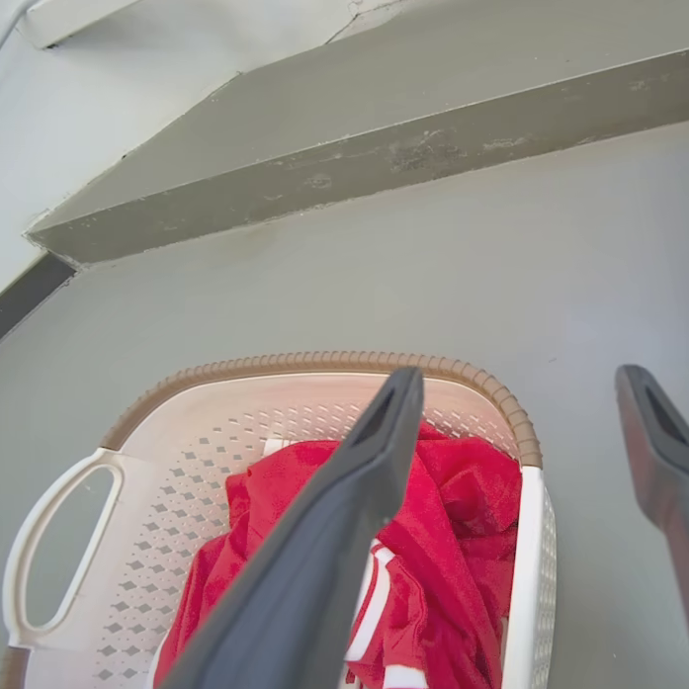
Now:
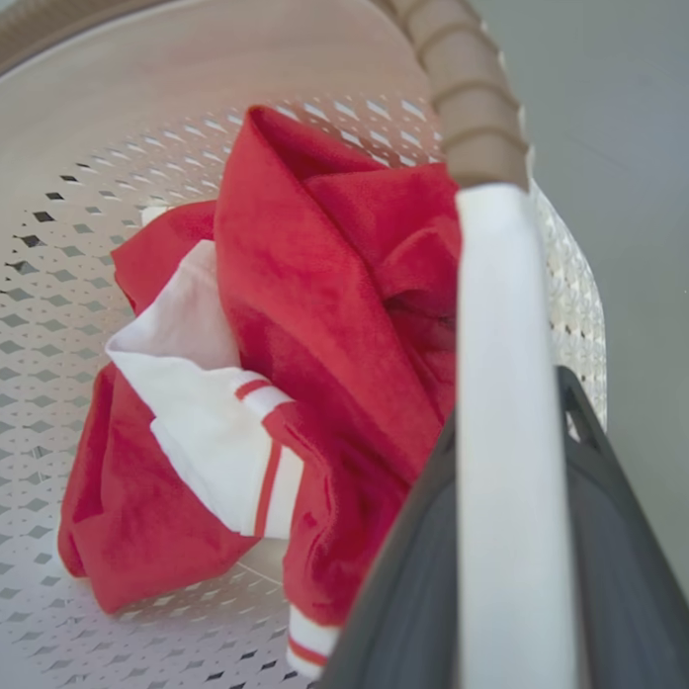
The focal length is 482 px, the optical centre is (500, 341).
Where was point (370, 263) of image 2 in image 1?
moved
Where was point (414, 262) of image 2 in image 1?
moved
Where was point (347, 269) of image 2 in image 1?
moved
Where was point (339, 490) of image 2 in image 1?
moved
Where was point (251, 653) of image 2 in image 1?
out of view
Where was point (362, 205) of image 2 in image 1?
moved
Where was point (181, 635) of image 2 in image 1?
out of view
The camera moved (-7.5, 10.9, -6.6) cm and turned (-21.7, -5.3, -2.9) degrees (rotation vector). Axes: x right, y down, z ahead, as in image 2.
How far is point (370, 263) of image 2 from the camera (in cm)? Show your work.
Same point in image 1: it moved, so can't triangulate
Estimated depth ≈ 14.5 cm
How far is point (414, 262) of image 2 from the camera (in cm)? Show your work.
Same point in image 1: it moved, so can't triangulate
Estimated depth ≈ 14.4 cm
